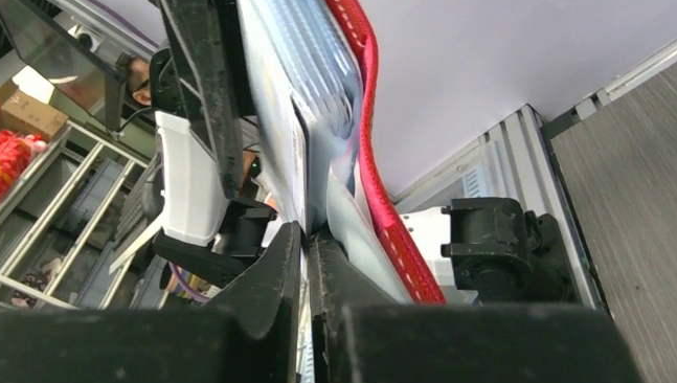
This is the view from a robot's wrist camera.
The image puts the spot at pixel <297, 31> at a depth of 0.137 m.
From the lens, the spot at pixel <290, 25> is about 0.136 m away.
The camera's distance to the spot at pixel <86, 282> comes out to 3.431 m.
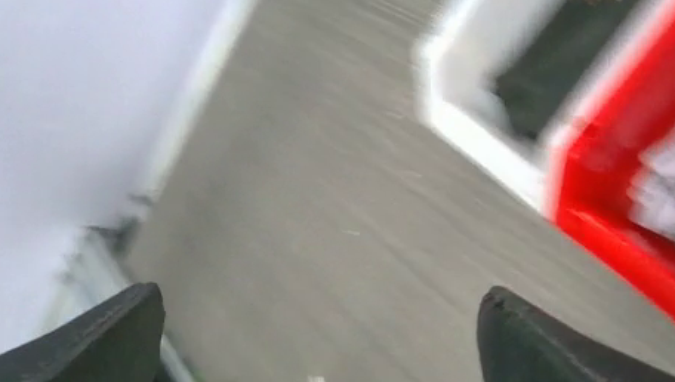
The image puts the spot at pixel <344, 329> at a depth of 0.522 m.
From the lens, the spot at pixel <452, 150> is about 0.491 m away.
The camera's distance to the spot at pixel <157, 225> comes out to 0.719 m.
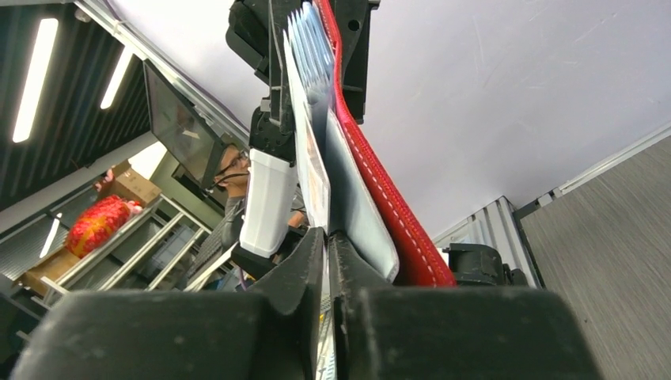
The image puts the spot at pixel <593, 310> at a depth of 0.413 m.
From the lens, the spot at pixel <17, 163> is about 3.052 m away.
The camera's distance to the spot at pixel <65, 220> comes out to 3.656 m.
